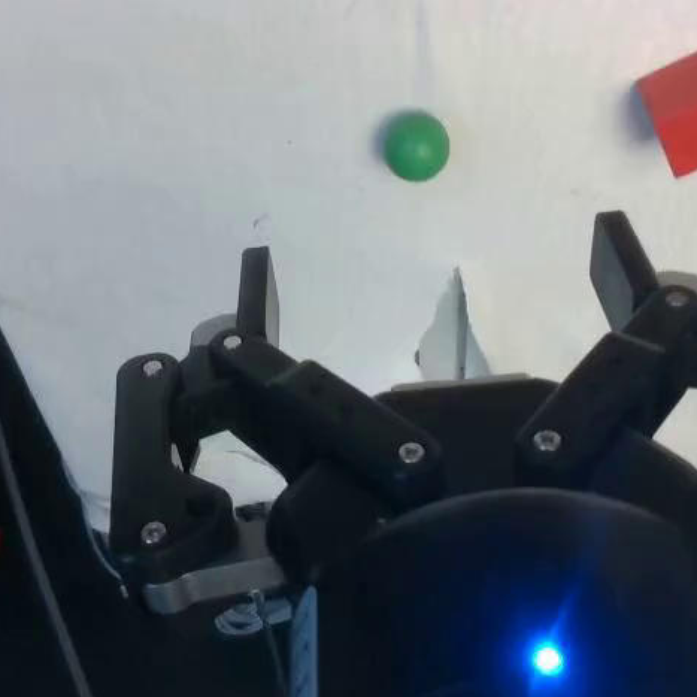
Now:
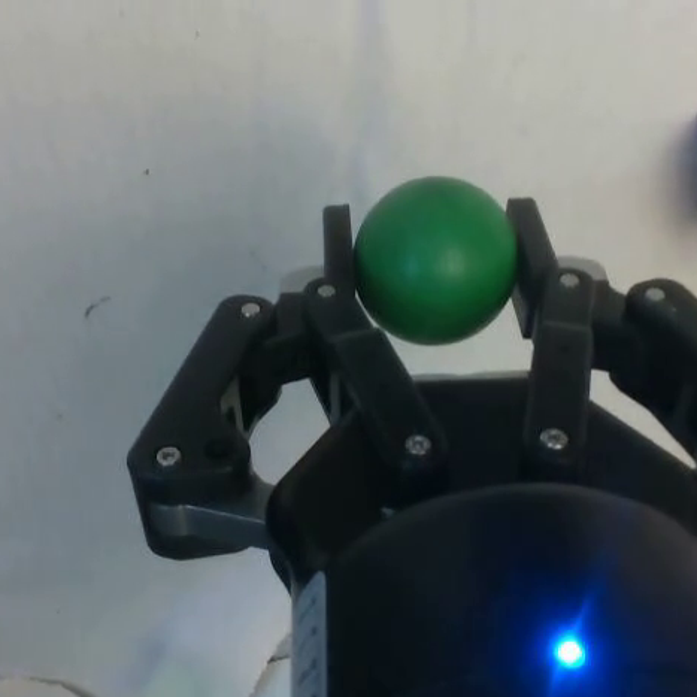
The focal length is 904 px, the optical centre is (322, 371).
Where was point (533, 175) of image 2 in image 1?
[529, 125]
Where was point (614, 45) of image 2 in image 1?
[573, 47]
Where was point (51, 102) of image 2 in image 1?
[229, 107]
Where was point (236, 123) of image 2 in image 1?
[340, 109]
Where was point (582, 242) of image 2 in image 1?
[564, 162]
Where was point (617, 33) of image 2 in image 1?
[575, 41]
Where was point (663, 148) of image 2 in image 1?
[611, 103]
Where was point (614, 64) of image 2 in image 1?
[574, 58]
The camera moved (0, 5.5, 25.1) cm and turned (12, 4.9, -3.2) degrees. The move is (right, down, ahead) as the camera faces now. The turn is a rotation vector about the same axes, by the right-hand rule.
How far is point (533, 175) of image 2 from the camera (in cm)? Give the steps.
Same point in image 1: (529, 125)
Lens distortion: small
Without the rotation = (529, 125) rotated by (-12, -4.9, 3.2) degrees = (451, 331)
Parallax in y = 331 − 175 = 156 px
Pixels from centre = 331 − 371 = -40 px
Depth = (focal length × move down − pixels from centre × move ahead) / parallax = (904 × 5.5 − (-40) × 25.1) / 156 = (4972 − (-1004)) / 156 = 5976 / 156 = 38.3 cm
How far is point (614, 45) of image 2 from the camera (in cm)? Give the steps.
Same point in image 1: (573, 47)
Lens distortion: small
Without the rotation = (573, 47) rotated by (-12, -4.9, 3.2) degrees = (493, 264)
Parallax in y = 264 − 45 = 219 px
Pixels from centre = 264 − 371 = -107 px
Depth = (focal length × move down − pixels from centre × move ahead) / parallax = (904 × 5.5 − (-107) × 25.1) / 219 = (4972 − (-2685.7)) / 219 = 7657.7 / 219 = 35.0 cm
